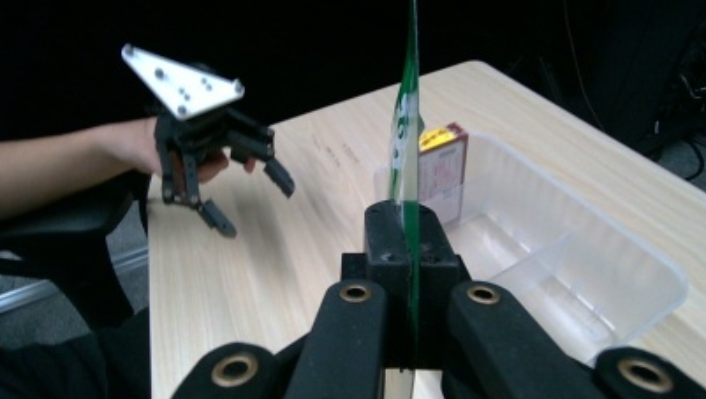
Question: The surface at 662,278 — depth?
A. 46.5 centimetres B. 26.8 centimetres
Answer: B.

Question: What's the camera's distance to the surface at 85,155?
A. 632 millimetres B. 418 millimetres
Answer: B.

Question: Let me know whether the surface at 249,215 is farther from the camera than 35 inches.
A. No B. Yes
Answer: A.

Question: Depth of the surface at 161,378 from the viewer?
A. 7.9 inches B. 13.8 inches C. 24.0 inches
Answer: B.

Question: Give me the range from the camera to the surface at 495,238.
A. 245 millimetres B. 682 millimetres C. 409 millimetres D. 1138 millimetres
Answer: C.

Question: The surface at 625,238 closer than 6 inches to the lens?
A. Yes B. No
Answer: B.

